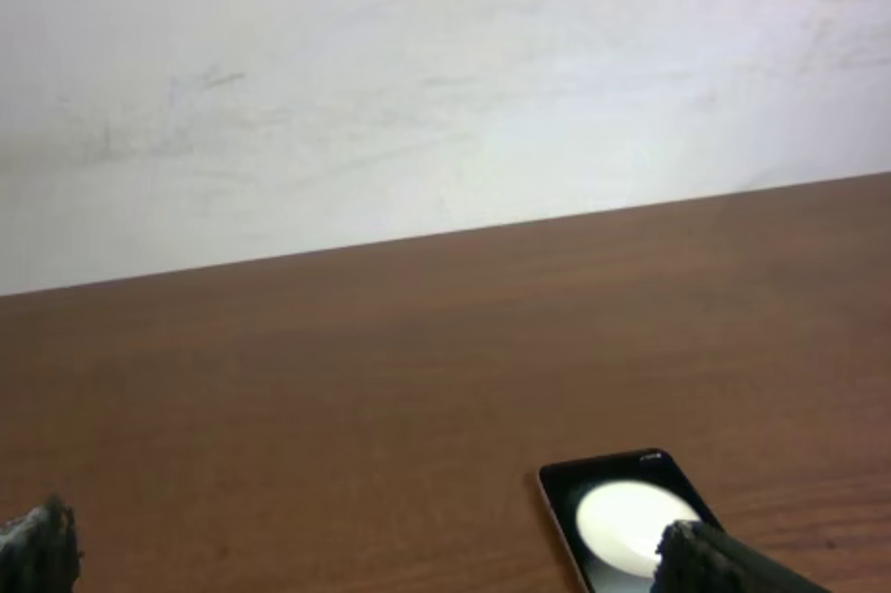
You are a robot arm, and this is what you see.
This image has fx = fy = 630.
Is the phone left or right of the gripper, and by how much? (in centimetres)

11.6 right

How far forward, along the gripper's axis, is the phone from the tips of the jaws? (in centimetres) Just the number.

16.7

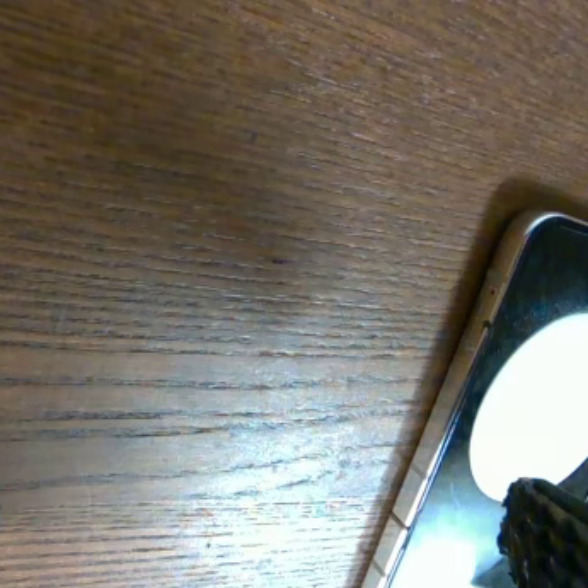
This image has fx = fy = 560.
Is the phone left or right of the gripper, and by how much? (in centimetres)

8.0 right

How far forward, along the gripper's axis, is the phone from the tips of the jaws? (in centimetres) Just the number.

5.0

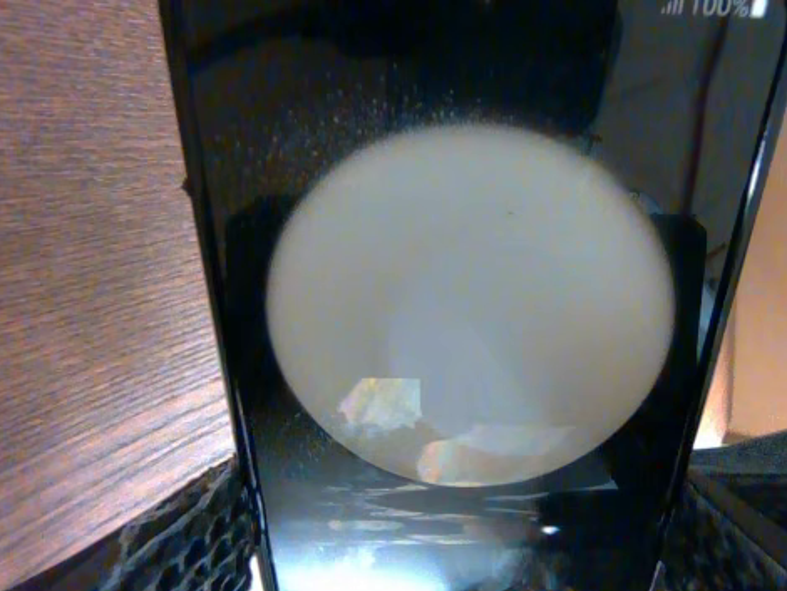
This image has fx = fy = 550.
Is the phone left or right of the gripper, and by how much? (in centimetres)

0.2 right

